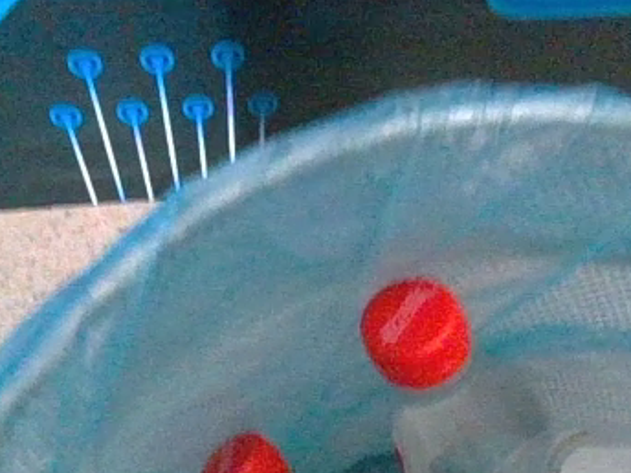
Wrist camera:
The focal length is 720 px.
* **the spot at pixel x=193, y=116 distance to camera:** 16.3 inches
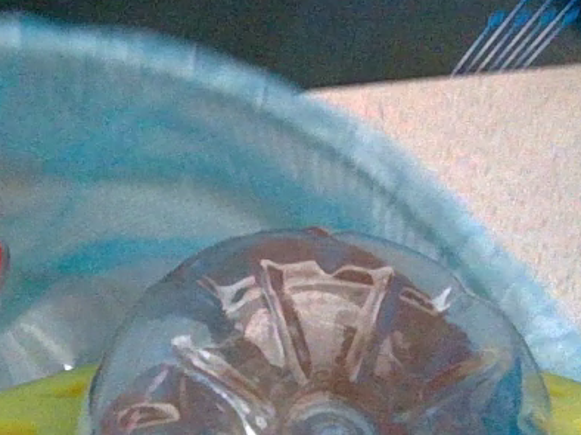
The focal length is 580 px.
* **the bottle at pixel x=328, y=418 distance to camera:** 2.6 inches
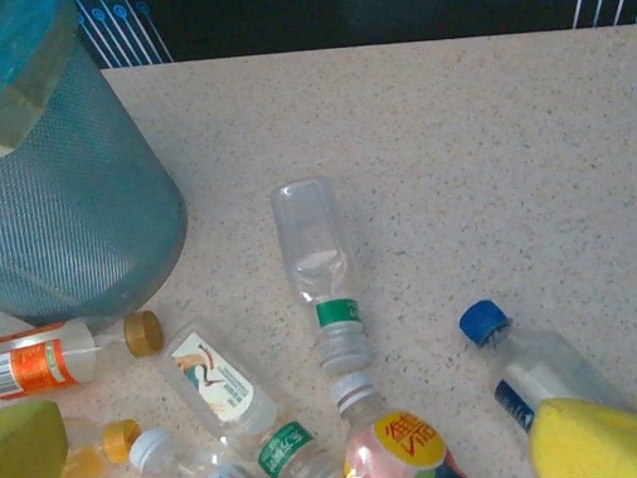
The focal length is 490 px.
* **the pink bottle at pixel x=407, y=469 distance to camera:** 11.4 inches
